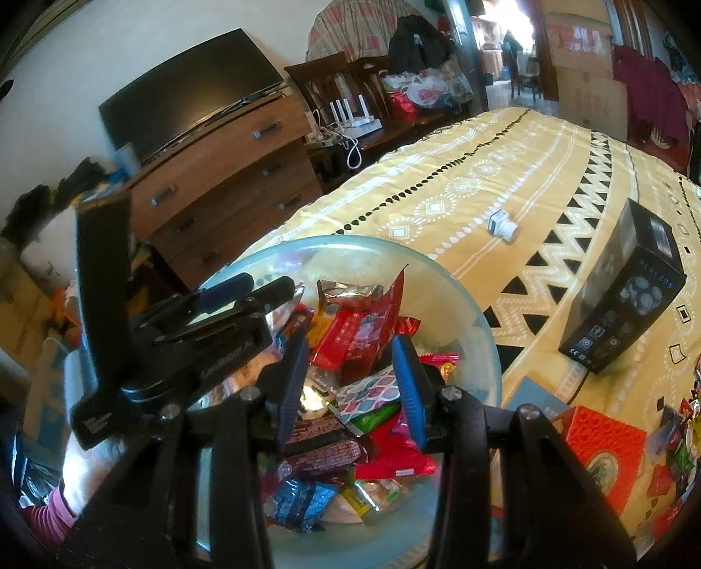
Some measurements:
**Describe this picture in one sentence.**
A hand-held gripper is held over a clear bowl of wrapped sweets on a bed with a yellow patterned cover, with a wooden chest of drawers and a television behind.

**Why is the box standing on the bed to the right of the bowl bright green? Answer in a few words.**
It isn't green; it's black.

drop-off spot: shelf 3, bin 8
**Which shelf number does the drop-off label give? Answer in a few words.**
Shelf 3

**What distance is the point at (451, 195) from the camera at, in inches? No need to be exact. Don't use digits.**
twenty inches

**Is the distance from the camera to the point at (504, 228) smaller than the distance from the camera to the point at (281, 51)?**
yes

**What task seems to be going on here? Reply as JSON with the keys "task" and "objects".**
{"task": "picking up or sorting wrapped sweets with a gripper", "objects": ["wrapped sweets", "clear bowl"]}

